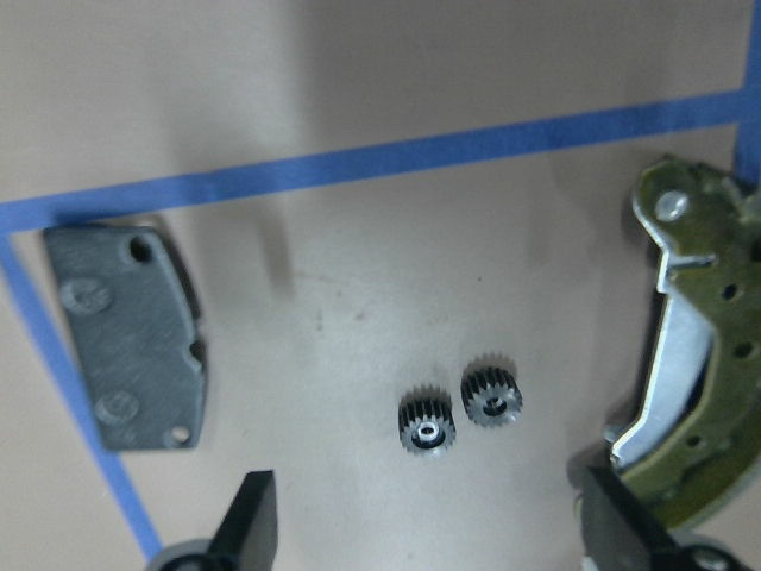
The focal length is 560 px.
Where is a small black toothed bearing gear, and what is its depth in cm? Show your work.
Position in the image: (492, 399)
Edge pixels: (464, 403), (517, 389)
Span in the image = √((517 - 464)² + (403 - 389)²) = 55 px
Physical span ≈ 2.0 cm
Distance = focal length × physical span / span in the image = 560 × 2.0 / 55 = 20.4 cm
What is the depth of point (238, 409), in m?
0.211
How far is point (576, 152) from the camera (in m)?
0.169
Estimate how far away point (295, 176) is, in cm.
16.6
